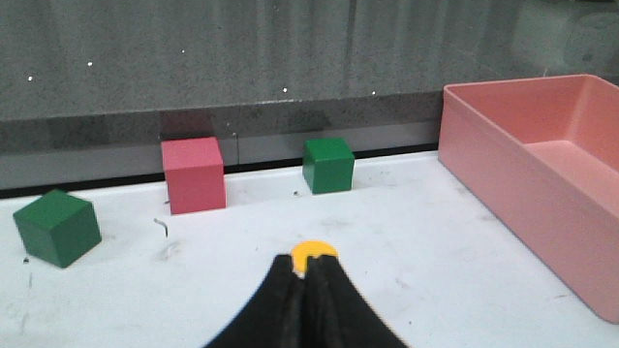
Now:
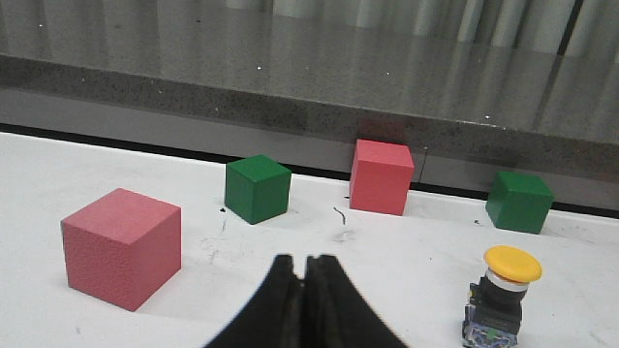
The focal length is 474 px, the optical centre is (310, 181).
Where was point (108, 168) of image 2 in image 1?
out of view
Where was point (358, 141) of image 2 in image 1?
[163, 143]
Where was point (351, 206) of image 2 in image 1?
[172, 213]
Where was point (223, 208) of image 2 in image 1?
[26, 258]
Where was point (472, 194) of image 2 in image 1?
[289, 162]
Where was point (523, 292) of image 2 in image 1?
hidden
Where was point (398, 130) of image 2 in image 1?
[202, 122]
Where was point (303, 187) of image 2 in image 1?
[115, 204]
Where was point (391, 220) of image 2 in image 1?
[215, 216]
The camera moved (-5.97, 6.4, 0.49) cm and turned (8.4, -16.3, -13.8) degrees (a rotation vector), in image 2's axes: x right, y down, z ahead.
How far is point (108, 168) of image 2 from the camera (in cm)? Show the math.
In image 1: out of view, so can't triangulate
Depth: about 53.5 cm
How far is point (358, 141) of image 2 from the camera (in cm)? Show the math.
In image 1: (163, 143)
Lens distortion: small
With the camera's turn undone = (163, 143) rotated by (-8.4, 16.3, 13.8) degrees = (306, 196)
Shift in y = 196 - 141 = 55 px
Pixels from centre = 196 - 181 = 15 px
Depth = (focal length * move down - pixels from centre * move ahead) / shift = (474 * 6.4 - 15 * 0.49) / 55 = (3033.6 - 7.35) / 55 = 3026.25 / 55 = 55.0 cm
